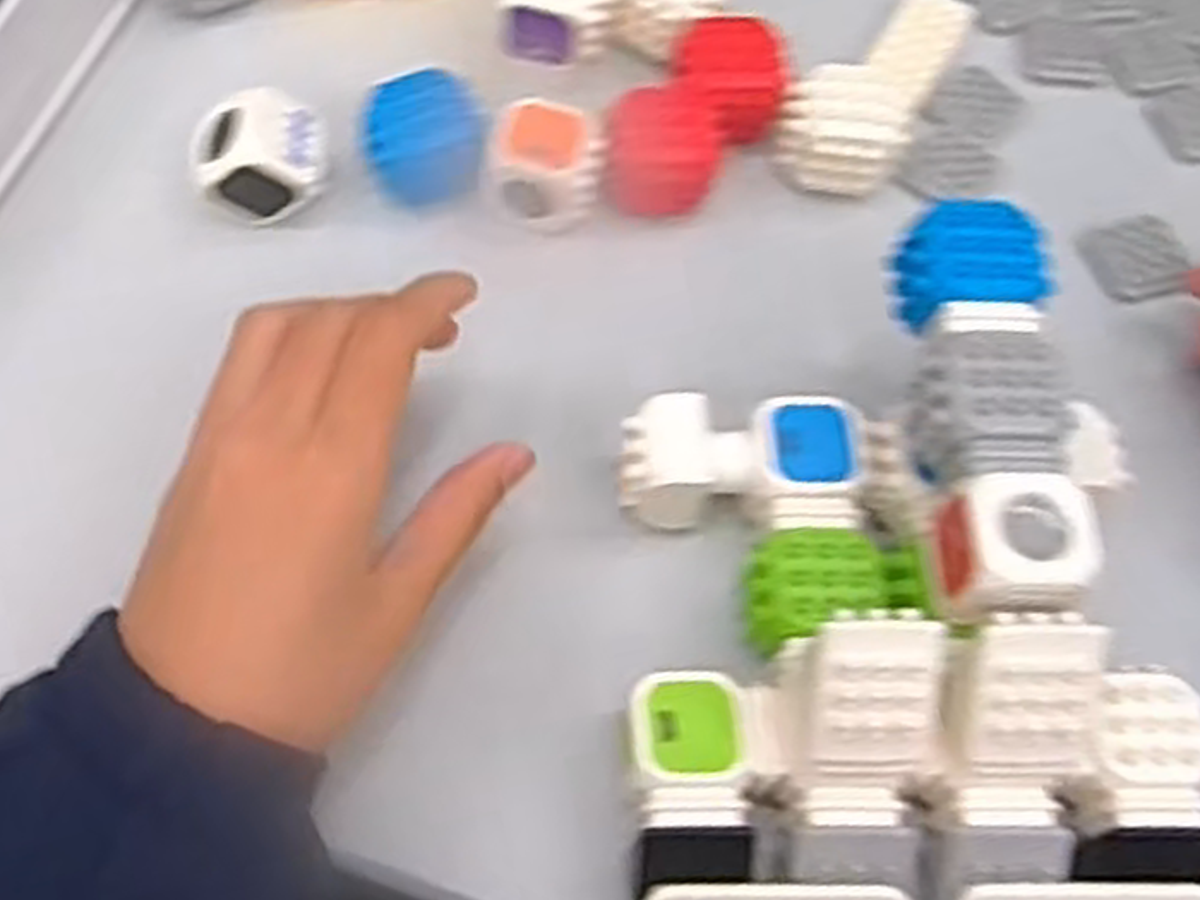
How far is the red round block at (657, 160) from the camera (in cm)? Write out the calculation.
Edge pixels: (666, 81), (666, 221)
Physical size ≈ 4.6 cm
Size in pixels = 221 − 81 = 140 px
Focal length ≈ 1370 px
Depth = focal length × physical size / size in pixels = 1370 × 4.6 / 140 = 45.0 cm
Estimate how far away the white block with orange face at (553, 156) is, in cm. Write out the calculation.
Edge pixels: (544, 99), (544, 230)
Physical size ≈ 4.3 cm
Size in pixels = 230 − 99 = 131 px
Depth = focal length × physical size / size in pixels = 1370 × 4.3 / 131 = 45.0 cm
